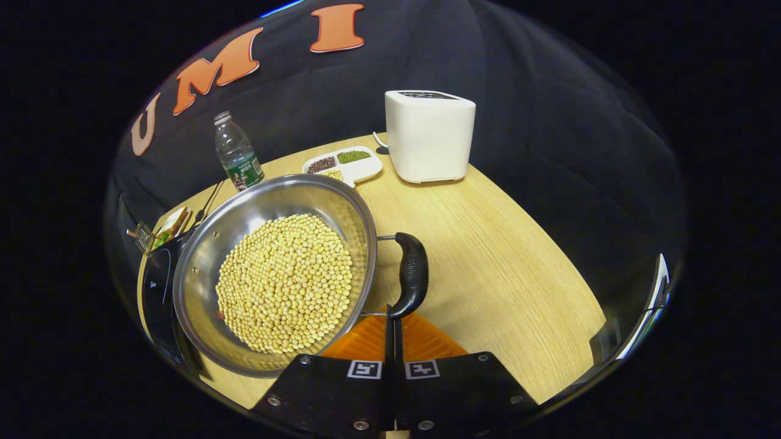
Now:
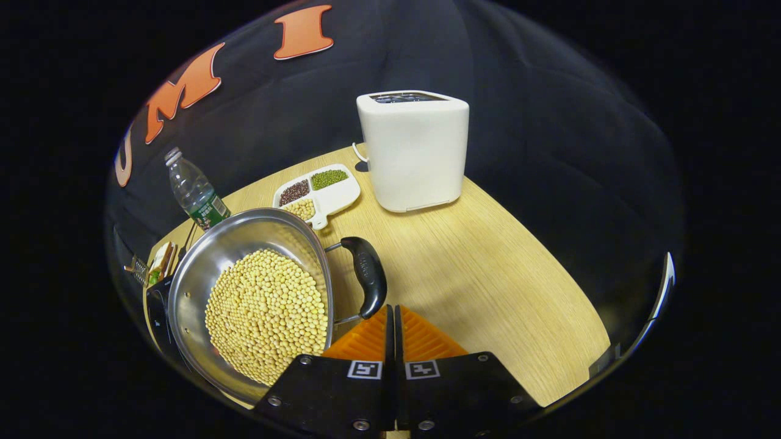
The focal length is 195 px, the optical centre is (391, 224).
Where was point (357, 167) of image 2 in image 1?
[378, 150]
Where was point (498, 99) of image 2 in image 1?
[506, 104]
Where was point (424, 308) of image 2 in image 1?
[434, 252]
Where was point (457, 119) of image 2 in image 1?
[467, 116]
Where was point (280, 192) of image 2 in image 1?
[308, 165]
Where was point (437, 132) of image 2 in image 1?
[450, 125]
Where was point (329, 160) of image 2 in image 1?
[352, 143]
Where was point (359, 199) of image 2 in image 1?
[381, 172]
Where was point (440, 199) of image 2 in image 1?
[449, 175]
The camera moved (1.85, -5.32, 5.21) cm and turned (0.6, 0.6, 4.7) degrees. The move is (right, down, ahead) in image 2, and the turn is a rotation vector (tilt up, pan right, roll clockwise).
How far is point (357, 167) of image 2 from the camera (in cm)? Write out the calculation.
Same point in image 1: (378, 150)
Lens distortion: too large to triangulate
Estimated depth ≈ 36.5 cm
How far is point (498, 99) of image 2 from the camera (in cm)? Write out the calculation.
Same point in image 1: (506, 104)
Lens distortion: too large to triangulate
Estimated depth ≈ 40.8 cm
